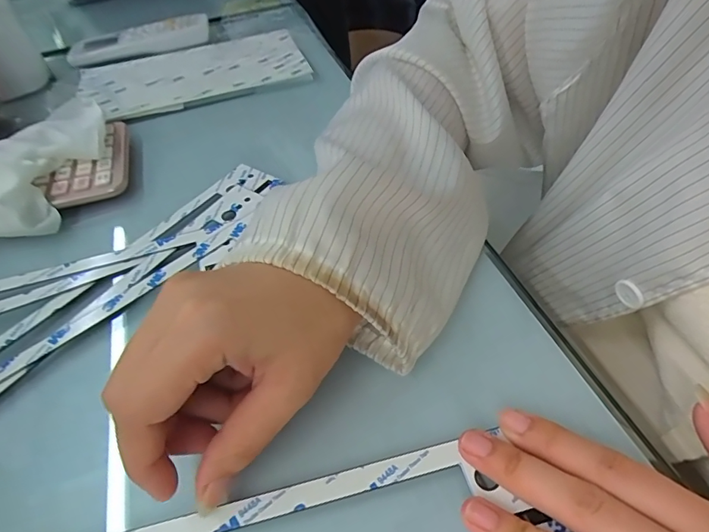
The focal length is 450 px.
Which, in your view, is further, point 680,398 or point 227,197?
point 227,197

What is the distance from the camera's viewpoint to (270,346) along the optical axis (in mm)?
173

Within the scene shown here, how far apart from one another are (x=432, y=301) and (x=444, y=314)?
11 millimetres

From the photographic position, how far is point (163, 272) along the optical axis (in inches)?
11.06

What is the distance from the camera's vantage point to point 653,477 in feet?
0.539

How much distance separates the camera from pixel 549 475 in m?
0.174

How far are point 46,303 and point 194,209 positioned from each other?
0.109 metres

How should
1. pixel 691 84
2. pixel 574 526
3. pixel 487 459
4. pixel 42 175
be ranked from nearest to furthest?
pixel 574 526 → pixel 487 459 → pixel 691 84 → pixel 42 175

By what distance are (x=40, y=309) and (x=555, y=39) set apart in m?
0.339

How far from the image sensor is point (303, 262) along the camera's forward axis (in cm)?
18.9

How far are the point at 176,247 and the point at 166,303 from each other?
0.134 metres

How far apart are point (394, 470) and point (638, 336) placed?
209mm

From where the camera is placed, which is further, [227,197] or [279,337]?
[227,197]

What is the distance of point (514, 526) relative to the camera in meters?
0.167

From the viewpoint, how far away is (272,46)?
1.666 feet

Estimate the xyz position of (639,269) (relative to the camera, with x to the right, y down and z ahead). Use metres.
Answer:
(0.151, 0.002, 0.237)

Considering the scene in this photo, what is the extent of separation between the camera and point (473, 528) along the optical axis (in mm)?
171

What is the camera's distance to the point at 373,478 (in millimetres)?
192

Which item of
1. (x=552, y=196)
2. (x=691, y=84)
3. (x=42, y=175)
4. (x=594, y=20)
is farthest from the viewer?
(x=42, y=175)

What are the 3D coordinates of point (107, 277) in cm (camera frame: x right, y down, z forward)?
(-15.8, 0.7, 28.4)

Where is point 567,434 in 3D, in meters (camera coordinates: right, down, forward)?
(0.088, 0.070, 0.184)

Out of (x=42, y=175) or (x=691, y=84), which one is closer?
(x=691, y=84)

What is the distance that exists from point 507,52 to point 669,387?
0.217 m
